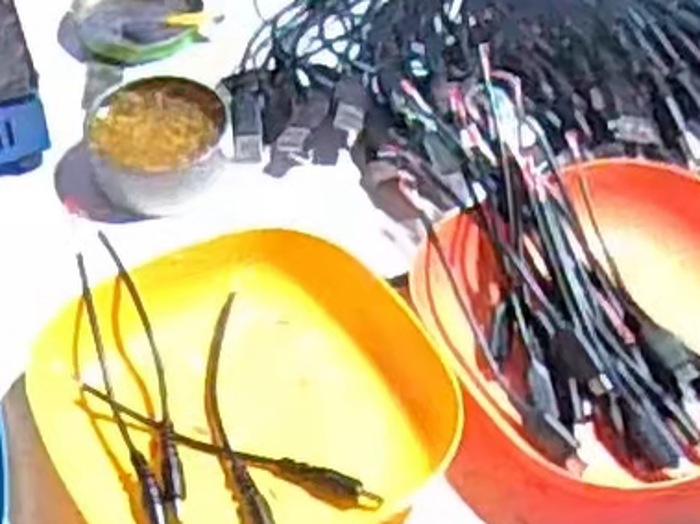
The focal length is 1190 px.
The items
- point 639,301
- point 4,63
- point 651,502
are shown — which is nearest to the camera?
point 651,502

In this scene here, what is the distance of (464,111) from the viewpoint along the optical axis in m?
0.486

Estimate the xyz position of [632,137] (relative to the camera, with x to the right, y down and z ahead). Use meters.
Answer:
(0.116, -0.051, 0.514)

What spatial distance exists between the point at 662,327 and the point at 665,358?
0.018 metres

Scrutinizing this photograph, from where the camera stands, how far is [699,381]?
0.449 meters

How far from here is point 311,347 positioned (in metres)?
0.463

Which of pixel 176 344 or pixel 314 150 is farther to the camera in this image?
pixel 314 150

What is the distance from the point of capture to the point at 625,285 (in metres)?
0.477

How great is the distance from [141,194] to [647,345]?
8.57 inches

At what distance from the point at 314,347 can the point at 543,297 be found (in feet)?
0.289

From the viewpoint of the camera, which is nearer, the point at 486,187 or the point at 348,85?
the point at 486,187

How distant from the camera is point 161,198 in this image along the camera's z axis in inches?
20.37

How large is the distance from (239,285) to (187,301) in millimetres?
22

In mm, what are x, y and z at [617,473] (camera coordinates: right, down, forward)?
(92, 73, 424)

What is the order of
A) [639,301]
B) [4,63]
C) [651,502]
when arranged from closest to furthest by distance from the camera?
[651,502] < [639,301] < [4,63]

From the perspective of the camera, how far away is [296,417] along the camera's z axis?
445 millimetres

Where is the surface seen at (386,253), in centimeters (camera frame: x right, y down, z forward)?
(1.5, -0.3, 50.6)

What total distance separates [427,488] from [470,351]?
6.5 cm

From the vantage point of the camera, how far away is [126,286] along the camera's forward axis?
1.491ft

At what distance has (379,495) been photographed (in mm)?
420

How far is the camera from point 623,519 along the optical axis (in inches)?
16.27

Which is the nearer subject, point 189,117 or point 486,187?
point 486,187

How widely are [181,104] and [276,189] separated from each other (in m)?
0.058
